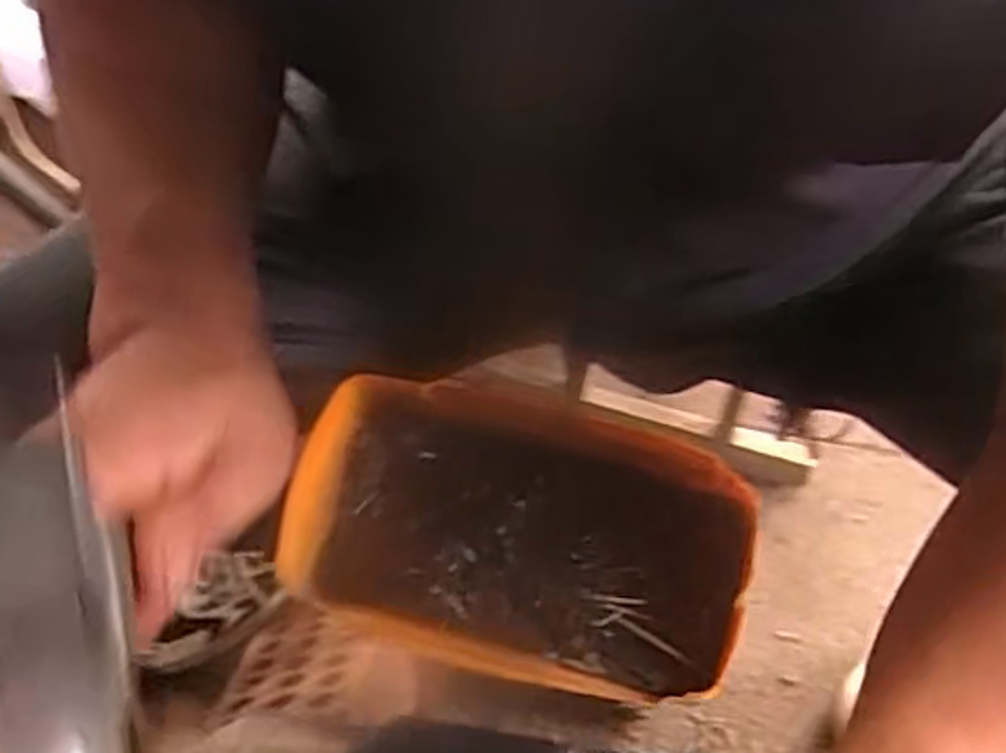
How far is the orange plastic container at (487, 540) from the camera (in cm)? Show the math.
Opposite edges: (291, 474), (745, 596)
Actual size ≈ 22.9 cm
Size in pixels = √((745 - 291)² + (596 - 474)²) = 470 px
Focal length ≈ 1040 px
Distance from the camera = focal length × actual size / size in pixels = 1040 × 22.9 / 470 = 50.7 cm
